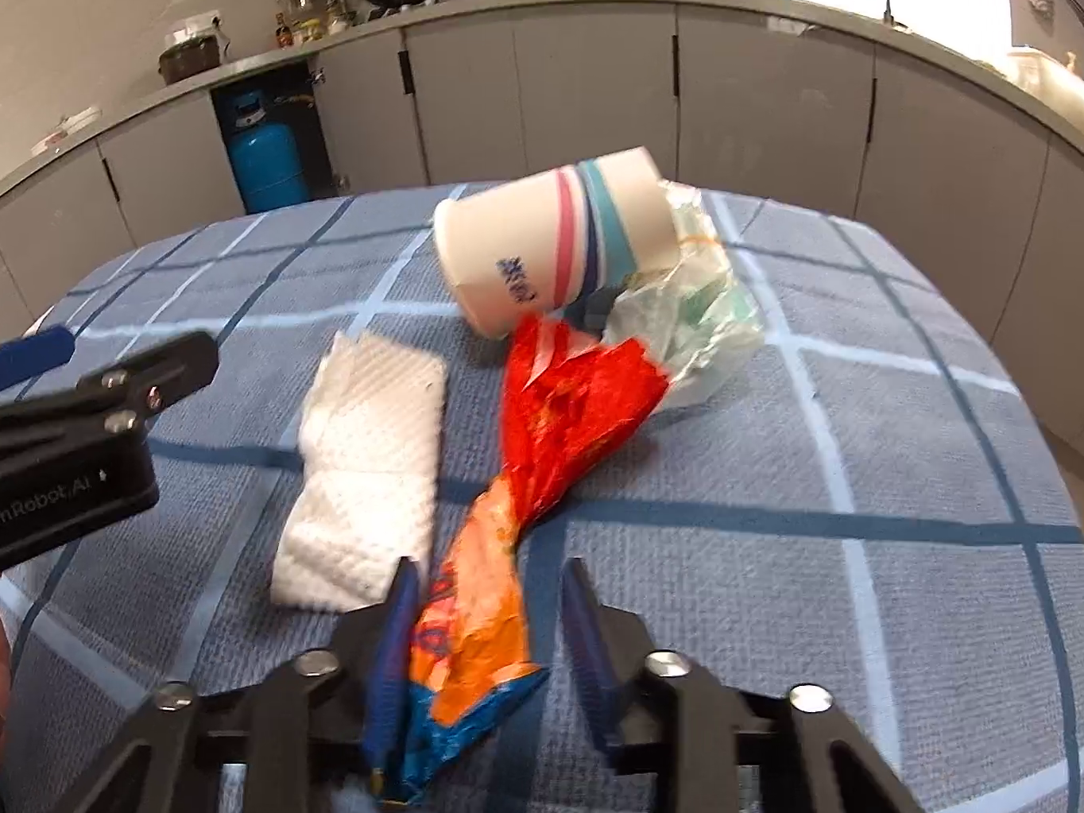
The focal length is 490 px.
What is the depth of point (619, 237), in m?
0.166
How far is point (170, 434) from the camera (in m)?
0.207
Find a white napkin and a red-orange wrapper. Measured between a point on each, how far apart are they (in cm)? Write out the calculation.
White napkin: at (365, 470), depth ≈ 15.0 cm
Red-orange wrapper: at (564, 415), depth ≈ 14.2 cm
Gap across the image ≈ 6.3 cm
Depth gap = 15.0 - 14.2 = 0.8 cm
Straight-line distance = √(gap across the image² + depth gap²) = √(6.3² + 0.8²) = 6.4 cm
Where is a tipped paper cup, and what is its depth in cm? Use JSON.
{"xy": [547, 238], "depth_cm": 16.9}
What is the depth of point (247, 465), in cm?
18.1
